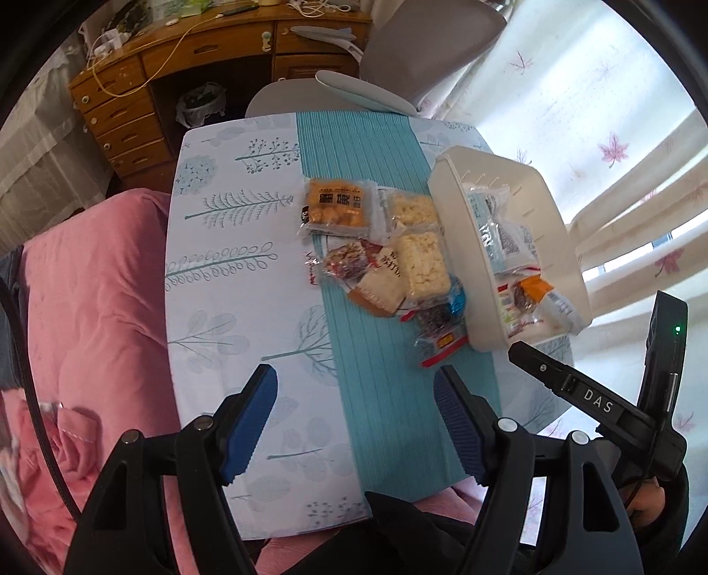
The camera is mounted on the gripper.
Q: What's the range from the camera to point [350, 500]? Roughly is fine.
A: Around 274 millimetres.
Q: From the camera's point of view, which is nearer: point [280, 471] or point [166, 453]?
A: The closer one is point [166, 453].
Q: Give the 3D distance separating point [246, 338] and point [256, 352]. Roughly is fine.
A: Around 21 millimetres.
Q: Is point [256, 352] further back in the scene than point [133, 252]?
A: no
Q: Checking: how far is point [316, 229] from my camera right now? Roughly is fine.
A: Roughly 329 millimetres.
